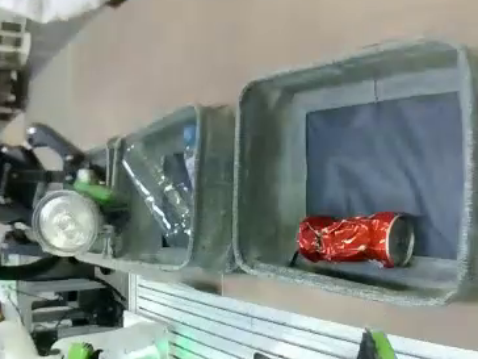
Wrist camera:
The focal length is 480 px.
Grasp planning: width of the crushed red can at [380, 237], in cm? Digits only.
4.3
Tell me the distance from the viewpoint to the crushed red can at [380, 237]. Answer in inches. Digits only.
17.1
